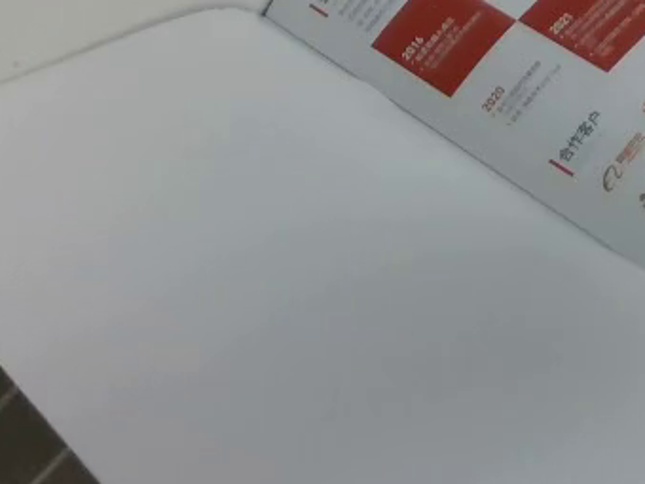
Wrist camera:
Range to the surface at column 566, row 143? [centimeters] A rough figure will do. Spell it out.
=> Forty-eight centimetres
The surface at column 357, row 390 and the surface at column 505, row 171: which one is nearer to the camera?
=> The surface at column 357, row 390
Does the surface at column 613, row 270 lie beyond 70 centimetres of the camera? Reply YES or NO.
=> NO
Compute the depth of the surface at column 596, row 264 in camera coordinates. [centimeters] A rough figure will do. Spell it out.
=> Forty-six centimetres
